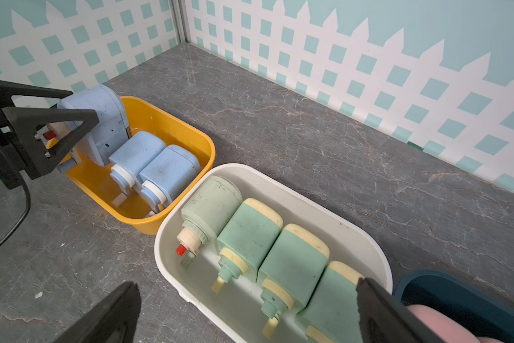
Getting the white oval plastic tray at column 231, row 308 to the yellow box at column 148, row 118 means moving it which way on screen, right or left?
left
Retreating from the white oval plastic tray at column 231, row 308: gripper down or up in the image?
up
which direction in depth does the white oval plastic tray at column 231, row 308 travel to get to the yellow box at column 148, row 118: farther from the camera or closer to it?
farther
Judging by the image, which way, down or up, should the white oval plastic tray at column 231, row 308 go to reach the yellow box at column 148, row 118?
up
